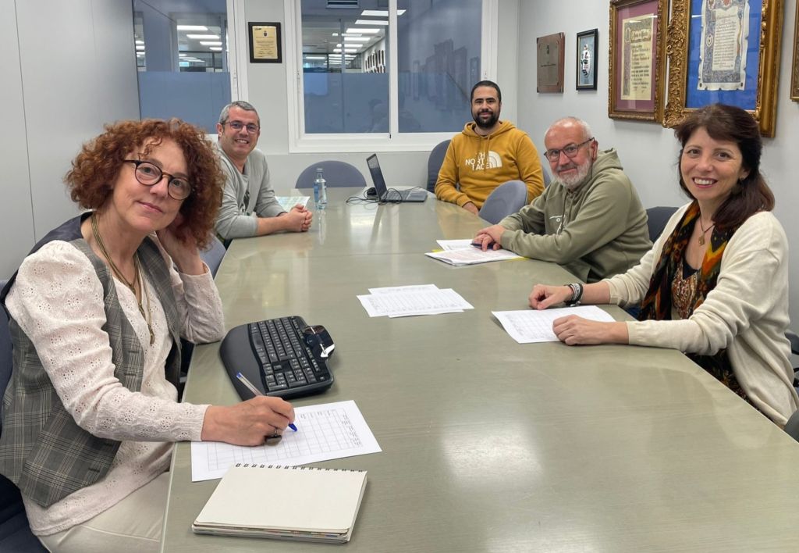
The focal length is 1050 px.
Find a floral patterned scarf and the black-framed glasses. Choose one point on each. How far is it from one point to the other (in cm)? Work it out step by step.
Floral patterned scarf: at (704, 287), depth ≈ 217.7 cm
Black-framed glasses: at (155, 176), depth ≈ 186.6 cm
Gap across the image ≈ 108.3 cm
Depth gap = 217.7 - 186.6 = 31.1 cm
Straight-line distance = √(gap across the image² + depth gap²) = √(108.3² + 31.1²) = 112.7 cm
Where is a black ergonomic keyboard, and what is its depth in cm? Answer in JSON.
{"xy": [278, 357], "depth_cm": 192.4}
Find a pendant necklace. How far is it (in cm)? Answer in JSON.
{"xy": [120, 274], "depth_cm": 187.1}
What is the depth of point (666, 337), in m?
2.022
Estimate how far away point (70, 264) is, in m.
1.698
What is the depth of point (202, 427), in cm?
166.3
